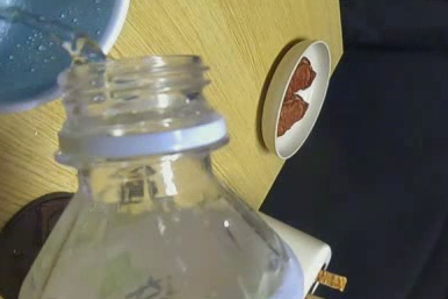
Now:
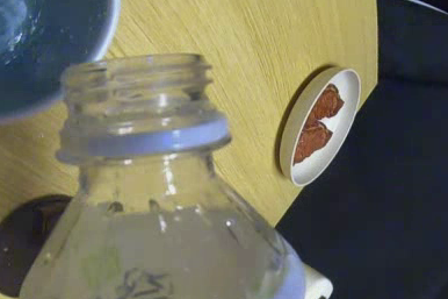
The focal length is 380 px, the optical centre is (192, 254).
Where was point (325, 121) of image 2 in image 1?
[301, 93]
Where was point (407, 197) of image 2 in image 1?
[388, 160]
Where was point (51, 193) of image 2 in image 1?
[52, 191]
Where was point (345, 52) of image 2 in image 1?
[312, 26]
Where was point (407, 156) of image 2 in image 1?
[382, 120]
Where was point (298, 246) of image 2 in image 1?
[290, 218]
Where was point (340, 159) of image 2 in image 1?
[318, 128]
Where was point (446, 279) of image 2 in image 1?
[438, 236]
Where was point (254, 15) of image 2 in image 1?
out of view
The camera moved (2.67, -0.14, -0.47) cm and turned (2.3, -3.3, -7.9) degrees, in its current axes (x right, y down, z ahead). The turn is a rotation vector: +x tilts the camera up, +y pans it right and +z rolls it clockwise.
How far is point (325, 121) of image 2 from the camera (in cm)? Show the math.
Same point in image 1: (301, 93)
Lens distortion: too large to triangulate
Estimated depth ≈ 47.7 cm
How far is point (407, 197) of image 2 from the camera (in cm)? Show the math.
Same point in image 1: (388, 160)
Lens distortion: too large to triangulate
Estimated depth ≈ 59.0 cm
